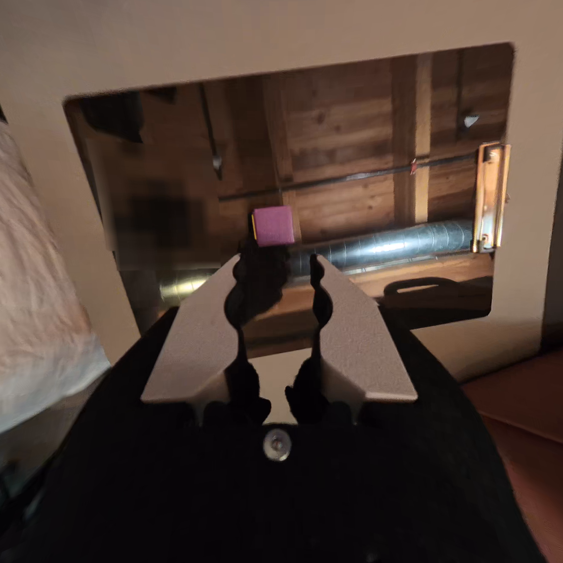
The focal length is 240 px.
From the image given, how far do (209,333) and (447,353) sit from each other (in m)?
0.35

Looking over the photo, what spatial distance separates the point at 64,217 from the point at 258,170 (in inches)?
7.94

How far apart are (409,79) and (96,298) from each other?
0.40 meters

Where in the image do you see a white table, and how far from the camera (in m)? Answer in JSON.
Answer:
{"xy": [274, 36], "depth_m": 0.215}

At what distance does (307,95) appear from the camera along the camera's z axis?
22.9cm

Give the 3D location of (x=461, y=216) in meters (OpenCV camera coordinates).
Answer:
(0.209, -0.075, 0.273)

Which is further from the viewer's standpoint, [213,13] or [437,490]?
[213,13]

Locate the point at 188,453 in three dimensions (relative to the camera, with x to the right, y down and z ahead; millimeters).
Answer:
(-19, 35, 48)

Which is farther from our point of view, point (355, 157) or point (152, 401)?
point (355, 157)

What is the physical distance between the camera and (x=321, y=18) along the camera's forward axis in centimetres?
21.4

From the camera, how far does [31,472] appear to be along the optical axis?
59.64 inches

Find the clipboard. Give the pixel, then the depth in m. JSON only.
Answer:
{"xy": [365, 137], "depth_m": 0.243}

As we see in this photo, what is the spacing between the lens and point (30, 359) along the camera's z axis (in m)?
0.24

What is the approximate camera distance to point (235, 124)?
0.23m

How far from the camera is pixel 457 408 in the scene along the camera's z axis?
0.196ft

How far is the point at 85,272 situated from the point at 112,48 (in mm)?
210

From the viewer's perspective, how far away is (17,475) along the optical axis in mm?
1500

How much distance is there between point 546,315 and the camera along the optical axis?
0.32m

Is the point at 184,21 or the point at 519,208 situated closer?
the point at 184,21
